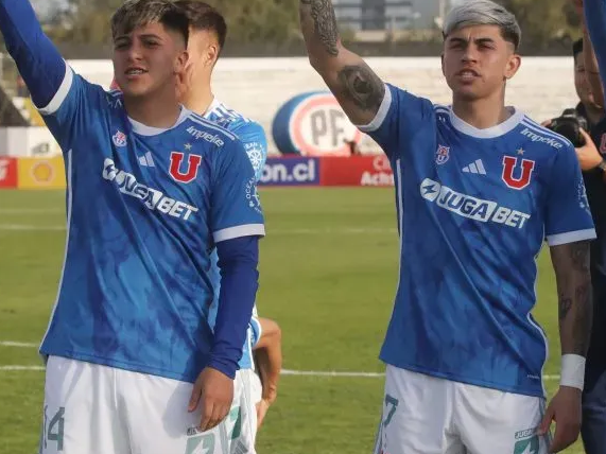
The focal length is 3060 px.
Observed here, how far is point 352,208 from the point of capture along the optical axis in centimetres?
6300

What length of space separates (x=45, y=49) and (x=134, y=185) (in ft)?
1.66

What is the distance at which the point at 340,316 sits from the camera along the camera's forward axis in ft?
102

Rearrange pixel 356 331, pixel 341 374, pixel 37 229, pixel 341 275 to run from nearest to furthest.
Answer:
1. pixel 341 374
2. pixel 356 331
3. pixel 341 275
4. pixel 37 229

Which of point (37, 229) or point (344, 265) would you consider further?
point (37, 229)

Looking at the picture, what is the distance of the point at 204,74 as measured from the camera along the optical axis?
1232 cm

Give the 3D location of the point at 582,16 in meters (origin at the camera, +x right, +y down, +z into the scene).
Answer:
(0.86, -0.65, 9.43)

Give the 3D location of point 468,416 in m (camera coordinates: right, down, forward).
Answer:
(0.54, 0.62, 9.99)

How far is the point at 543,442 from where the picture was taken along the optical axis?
33.4 ft

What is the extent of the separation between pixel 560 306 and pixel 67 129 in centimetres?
182

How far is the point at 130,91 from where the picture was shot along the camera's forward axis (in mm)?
9653

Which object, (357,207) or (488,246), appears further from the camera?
(357,207)

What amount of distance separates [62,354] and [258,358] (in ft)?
15.8

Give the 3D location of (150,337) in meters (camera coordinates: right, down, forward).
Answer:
(-0.47, 0.34, 9.43)

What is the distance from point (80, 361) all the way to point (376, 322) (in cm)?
2074

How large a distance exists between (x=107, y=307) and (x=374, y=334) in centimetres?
1917

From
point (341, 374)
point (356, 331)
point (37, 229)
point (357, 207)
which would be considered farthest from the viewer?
point (357, 207)

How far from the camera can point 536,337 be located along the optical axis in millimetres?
10221

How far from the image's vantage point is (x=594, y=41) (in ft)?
30.2

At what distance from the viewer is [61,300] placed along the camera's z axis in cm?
962

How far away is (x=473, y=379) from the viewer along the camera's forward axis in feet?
32.7

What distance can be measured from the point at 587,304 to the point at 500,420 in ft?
1.91

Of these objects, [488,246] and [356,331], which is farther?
[356,331]
